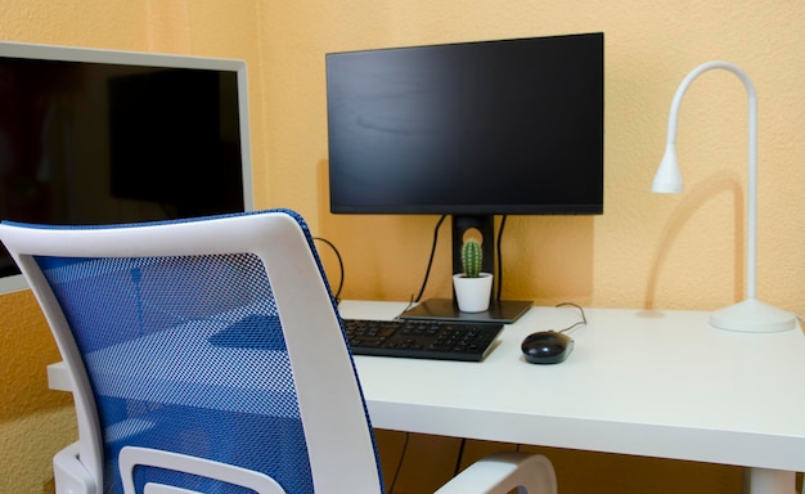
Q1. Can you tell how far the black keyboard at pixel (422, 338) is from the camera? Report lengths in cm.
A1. 182.8

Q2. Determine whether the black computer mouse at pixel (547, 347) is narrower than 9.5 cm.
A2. Yes.

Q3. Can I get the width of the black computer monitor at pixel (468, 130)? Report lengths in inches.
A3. 20.5

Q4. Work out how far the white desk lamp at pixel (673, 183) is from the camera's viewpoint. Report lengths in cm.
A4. 186.0

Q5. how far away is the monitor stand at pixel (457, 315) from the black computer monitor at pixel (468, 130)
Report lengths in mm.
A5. 353

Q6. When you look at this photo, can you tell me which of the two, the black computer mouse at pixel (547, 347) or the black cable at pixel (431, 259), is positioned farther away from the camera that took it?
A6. black cable

